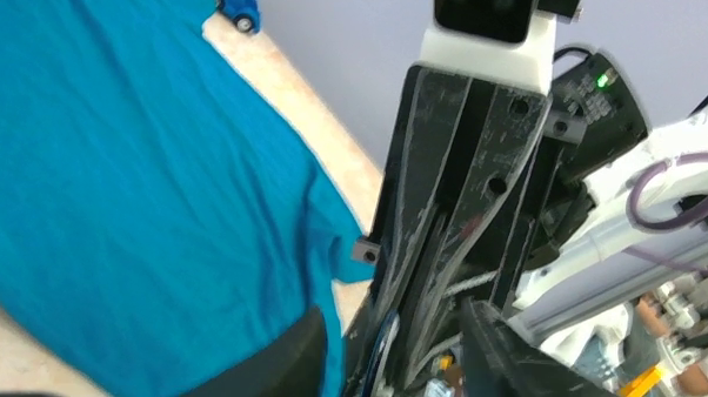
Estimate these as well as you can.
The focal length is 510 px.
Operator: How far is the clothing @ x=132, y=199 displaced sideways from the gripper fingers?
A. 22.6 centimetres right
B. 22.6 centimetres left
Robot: B
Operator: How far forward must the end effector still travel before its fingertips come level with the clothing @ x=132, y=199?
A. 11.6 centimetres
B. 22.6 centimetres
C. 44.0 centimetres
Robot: B
